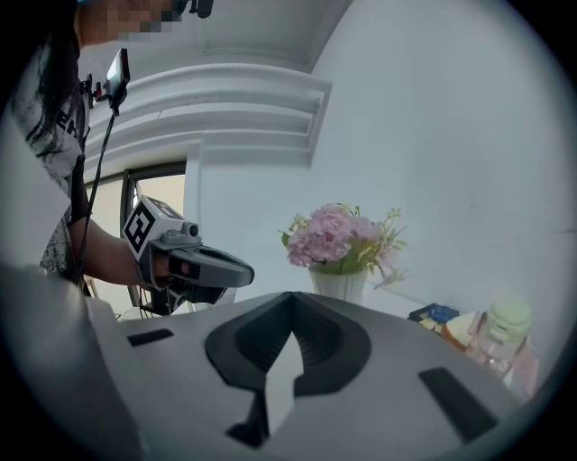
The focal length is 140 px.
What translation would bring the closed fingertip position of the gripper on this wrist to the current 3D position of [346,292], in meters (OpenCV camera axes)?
(0.070, 0.021, 0.034)

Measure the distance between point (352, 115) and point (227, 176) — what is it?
0.94 m

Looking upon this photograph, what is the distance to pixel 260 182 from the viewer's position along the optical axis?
1.05 meters

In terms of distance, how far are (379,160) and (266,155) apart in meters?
0.89

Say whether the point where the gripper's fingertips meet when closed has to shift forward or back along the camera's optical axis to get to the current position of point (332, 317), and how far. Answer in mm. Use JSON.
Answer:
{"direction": "back", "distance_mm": 36}

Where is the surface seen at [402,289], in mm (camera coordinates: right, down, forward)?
(422, 236, 404)

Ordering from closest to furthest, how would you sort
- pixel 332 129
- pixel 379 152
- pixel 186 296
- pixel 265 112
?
pixel 186 296, pixel 379 152, pixel 332 129, pixel 265 112

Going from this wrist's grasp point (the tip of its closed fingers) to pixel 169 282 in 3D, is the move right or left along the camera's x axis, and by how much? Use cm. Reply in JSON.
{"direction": "left", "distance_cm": 17.2}

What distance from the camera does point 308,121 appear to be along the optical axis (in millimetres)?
1067

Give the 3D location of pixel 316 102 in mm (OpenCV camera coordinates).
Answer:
(205, -988, 840)

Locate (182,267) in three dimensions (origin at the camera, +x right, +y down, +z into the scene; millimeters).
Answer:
(-135, 51, 141)

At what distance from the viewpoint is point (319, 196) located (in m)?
1.03

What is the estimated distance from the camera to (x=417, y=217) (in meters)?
0.35

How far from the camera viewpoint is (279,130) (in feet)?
3.60

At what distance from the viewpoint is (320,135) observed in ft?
3.03

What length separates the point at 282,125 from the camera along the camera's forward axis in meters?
1.09

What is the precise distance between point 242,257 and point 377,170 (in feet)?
3.32

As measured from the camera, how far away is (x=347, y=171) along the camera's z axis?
69.1cm

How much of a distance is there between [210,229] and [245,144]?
2.472ft

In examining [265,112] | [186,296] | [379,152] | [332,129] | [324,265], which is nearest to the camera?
[324,265]

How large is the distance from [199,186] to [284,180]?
26.66 inches

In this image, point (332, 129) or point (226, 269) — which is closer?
point (226, 269)

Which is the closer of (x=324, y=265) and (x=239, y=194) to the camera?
(x=324, y=265)

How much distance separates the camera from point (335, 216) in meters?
0.12

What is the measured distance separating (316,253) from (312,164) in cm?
115.1

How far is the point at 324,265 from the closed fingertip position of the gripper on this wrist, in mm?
52

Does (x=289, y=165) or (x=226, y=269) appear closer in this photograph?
(x=226, y=269)
